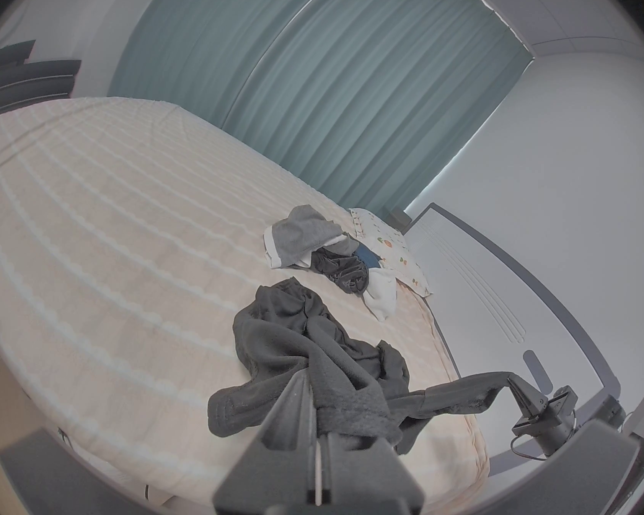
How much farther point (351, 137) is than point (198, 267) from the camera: 44.7 inches.
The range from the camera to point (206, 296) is 11.2 inches.
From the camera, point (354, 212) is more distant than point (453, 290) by 21.2 inches.
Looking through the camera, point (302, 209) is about 21.4 inches away.
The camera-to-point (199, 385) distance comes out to 7.3 inches.
